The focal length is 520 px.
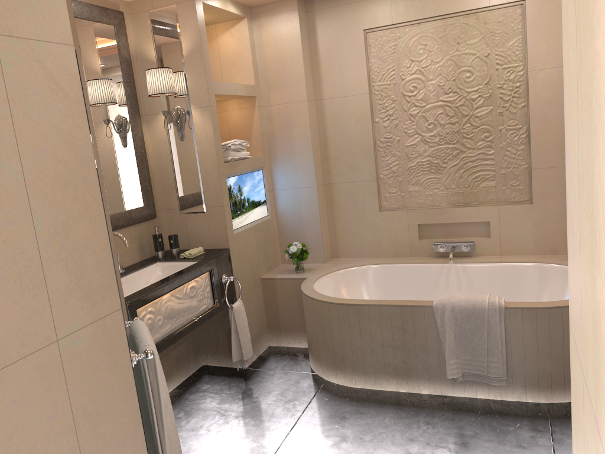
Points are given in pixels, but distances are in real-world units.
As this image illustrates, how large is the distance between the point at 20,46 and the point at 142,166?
2.35 metres

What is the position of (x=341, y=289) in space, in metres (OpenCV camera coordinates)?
(0.29, 0.46, 3.84)

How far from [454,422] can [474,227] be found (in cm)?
155

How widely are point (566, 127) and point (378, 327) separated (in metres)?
2.31

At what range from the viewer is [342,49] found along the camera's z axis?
3835 millimetres

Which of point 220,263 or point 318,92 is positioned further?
point 318,92

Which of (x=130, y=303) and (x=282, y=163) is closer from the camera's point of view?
(x=130, y=303)

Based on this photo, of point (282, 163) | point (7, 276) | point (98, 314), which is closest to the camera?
point (7, 276)

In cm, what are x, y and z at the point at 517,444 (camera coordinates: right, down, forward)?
(101, 102, 246)

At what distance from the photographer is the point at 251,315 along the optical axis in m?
3.71

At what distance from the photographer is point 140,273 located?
318 cm

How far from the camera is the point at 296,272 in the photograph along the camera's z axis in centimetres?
388

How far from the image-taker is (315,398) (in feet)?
10.2

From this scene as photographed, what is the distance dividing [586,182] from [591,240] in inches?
2.9

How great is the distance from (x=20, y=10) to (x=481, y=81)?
312 centimetres

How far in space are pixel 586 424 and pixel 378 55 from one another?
11.2ft

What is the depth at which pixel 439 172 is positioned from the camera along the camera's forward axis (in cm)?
379

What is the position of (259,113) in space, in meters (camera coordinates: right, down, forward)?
(-0.32, -0.86, 3.95)

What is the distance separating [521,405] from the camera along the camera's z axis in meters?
2.78

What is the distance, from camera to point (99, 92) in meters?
3.08

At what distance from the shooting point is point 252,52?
3880mm

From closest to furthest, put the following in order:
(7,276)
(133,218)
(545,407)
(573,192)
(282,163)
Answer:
(573,192) → (7,276) → (545,407) → (133,218) → (282,163)

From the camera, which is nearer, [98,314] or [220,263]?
[98,314]
